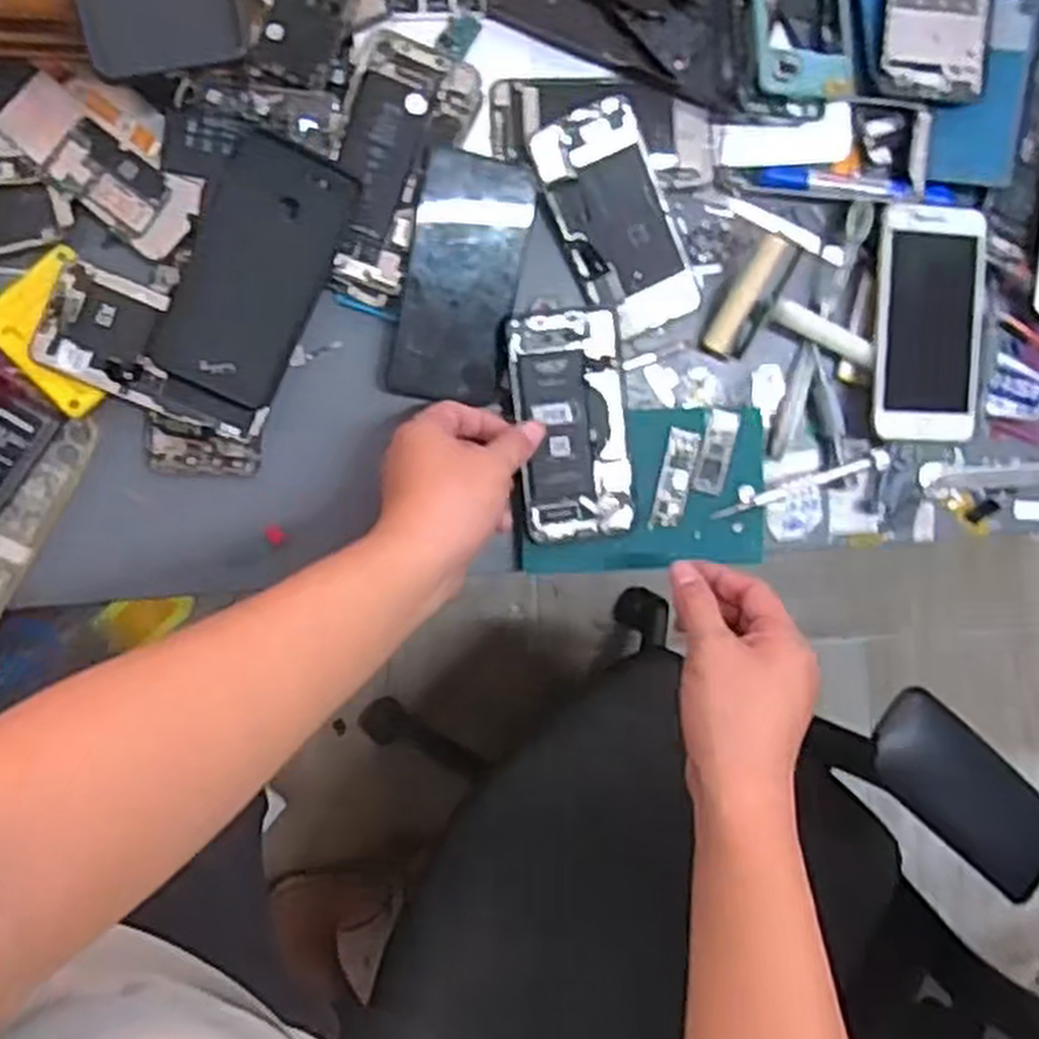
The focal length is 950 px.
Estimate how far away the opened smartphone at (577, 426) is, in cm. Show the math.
Edges: (559, 312), (583, 539)
Physical size across the view ~ 14.7 cm
Apparent size = sqrt((583 - 559)**2 + (539 - 312)**2) = 228 px
Distance = focal length * physical size / apparent size = 950 * 14.7 / 228 = 61.2 cm
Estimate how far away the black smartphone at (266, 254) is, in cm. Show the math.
Edges: (303, 146), (206, 395)
Physical size across the view ~ 16.4 cm
Apparent size = sqrt((303 - 206)**2 + (395 - 146)**2) = 267 px
Distance = focal length * physical size / apparent size = 950 * 16.4 / 267 = 58.4 cm
